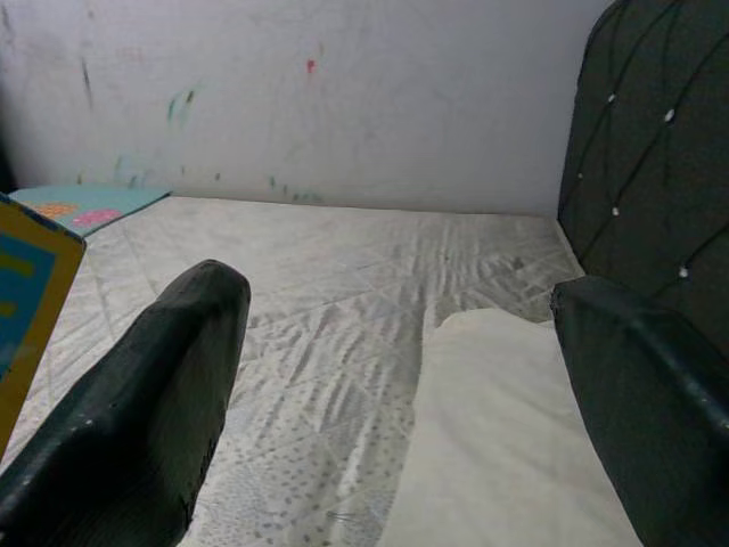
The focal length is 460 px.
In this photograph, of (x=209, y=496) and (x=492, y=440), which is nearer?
(x=492, y=440)

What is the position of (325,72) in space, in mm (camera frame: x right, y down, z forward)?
(-104, -535, 1266)

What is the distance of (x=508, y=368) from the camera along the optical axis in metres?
0.481

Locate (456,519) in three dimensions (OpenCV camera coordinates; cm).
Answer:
(6.9, 18.5, 34.3)

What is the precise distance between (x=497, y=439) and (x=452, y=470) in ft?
0.150

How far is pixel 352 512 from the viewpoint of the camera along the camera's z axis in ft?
1.645

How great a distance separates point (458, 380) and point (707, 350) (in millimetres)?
449

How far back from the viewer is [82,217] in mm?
1329

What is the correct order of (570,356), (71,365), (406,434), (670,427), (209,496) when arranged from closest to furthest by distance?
(670,427) → (570,356) → (209,496) → (406,434) → (71,365)

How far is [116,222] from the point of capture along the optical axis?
1.296 meters

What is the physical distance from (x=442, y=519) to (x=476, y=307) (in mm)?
551

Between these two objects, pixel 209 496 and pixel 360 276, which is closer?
pixel 209 496

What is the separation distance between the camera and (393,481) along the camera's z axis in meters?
0.536

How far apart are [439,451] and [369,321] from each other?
424 millimetres

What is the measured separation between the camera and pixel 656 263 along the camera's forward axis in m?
0.655

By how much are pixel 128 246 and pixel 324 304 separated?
0.586 metres

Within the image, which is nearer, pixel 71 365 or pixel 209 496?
pixel 209 496

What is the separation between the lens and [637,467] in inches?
2.90

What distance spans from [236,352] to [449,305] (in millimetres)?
799

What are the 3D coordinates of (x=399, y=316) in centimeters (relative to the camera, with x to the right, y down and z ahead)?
(6.5, 8.6, 84.1)

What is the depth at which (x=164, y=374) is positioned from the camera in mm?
61

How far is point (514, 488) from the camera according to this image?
0.344m

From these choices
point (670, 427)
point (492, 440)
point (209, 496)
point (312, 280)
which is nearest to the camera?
point (670, 427)
